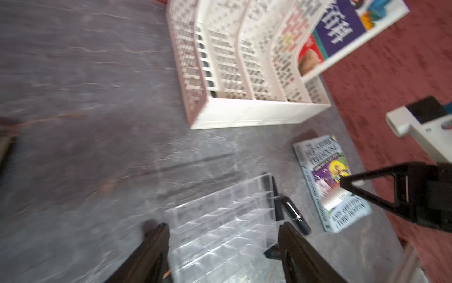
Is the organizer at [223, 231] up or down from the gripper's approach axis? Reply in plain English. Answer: In gripper coordinates, the vertical direction toward the organizer at [223, 231] is down.
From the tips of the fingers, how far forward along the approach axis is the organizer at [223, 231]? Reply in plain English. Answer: Only counting the approach direction, the organizer at [223, 231] is forward of the fingertip plane by 10.0 centimeters.
